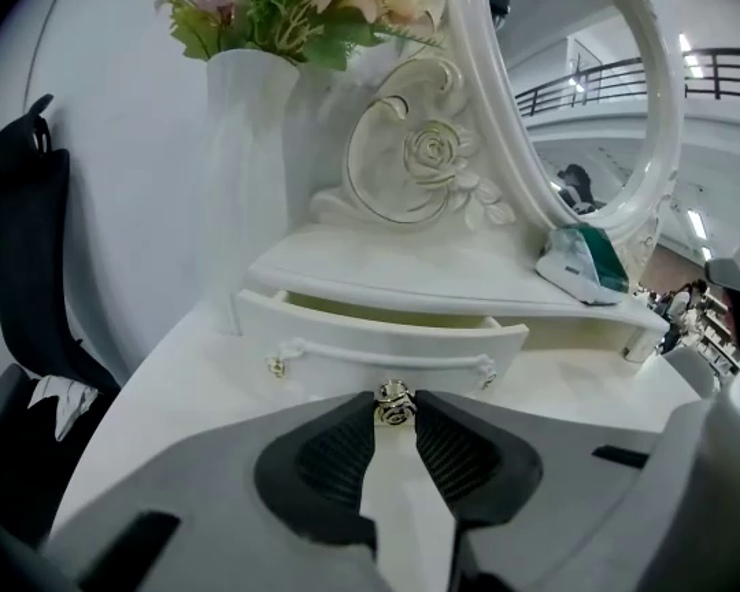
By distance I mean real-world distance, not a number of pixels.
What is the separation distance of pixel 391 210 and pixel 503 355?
0.601ft

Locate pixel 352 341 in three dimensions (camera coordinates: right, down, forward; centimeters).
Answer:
(-0.9, 2.3, 10.3)

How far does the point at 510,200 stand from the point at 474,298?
0.570 feet

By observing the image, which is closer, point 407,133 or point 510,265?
point 407,133

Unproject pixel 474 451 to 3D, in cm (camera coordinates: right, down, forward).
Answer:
(3.6, 5.6, 5.8)

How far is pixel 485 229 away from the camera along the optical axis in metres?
0.231

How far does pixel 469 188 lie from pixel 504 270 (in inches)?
4.10

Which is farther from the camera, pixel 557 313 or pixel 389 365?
pixel 557 313

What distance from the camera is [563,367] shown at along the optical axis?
0.200m

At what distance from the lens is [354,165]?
0.193 metres

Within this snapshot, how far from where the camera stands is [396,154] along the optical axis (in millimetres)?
182

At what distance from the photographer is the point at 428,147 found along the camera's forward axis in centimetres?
17.0

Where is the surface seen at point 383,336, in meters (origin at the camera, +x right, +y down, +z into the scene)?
(0.006, 0.020, 0.100)

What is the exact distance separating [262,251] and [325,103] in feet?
0.616

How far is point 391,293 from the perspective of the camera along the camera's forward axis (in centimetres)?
12.3

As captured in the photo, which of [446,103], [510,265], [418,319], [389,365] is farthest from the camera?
[510,265]

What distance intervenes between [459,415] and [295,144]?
279 mm

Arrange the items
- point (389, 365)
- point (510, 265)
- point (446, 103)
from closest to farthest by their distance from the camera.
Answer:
point (389, 365)
point (446, 103)
point (510, 265)

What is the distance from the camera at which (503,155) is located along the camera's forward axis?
173 millimetres

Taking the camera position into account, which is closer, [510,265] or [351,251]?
[351,251]

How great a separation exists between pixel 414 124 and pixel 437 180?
0.064 meters

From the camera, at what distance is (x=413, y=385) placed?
0.107 meters

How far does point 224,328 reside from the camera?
18.8cm
